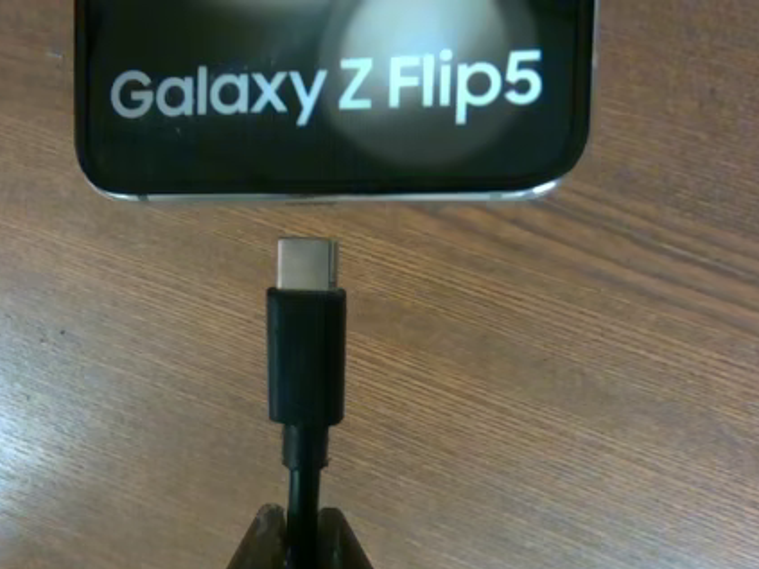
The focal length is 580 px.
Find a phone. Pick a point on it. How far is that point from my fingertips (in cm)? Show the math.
Where the fingertips would meet: pixel (307, 535), depth: about 9.5 cm
Phone: pixel (359, 99), depth: about 7.0 cm
Forward = object depth - fingertip depth = 7.0 - 9.5 = -2.5 cm
Right of the fingertips: about 0.6 cm
Down from the fingertips: about -6.2 cm
Straight-line distance = sqrt(forward^2 + right^2 + down^2) = sqrt((-2.5)^2 + 0.6^2 + (-6.2)^2) = 6.7 cm
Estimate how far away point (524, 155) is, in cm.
6.9
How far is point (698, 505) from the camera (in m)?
0.25
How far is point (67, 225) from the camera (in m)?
0.30
